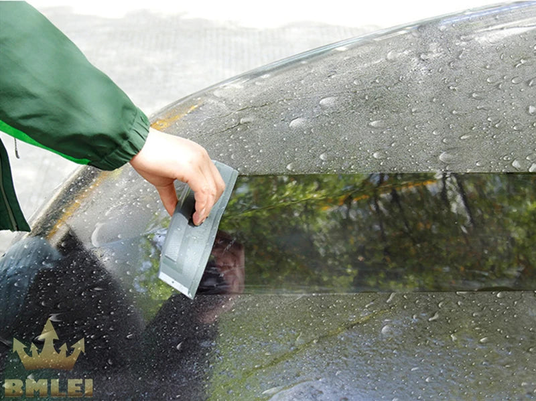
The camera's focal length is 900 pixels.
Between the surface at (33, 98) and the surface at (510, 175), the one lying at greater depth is the surface at (510, 175).
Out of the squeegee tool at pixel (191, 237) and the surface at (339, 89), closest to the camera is the squeegee tool at pixel (191, 237).
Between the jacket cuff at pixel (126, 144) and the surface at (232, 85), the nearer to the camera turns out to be the jacket cuff at pixel (126, 144).
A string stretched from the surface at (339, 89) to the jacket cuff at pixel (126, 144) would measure 54.4 cm.
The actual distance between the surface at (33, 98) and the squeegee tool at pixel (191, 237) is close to 25.3 cm.
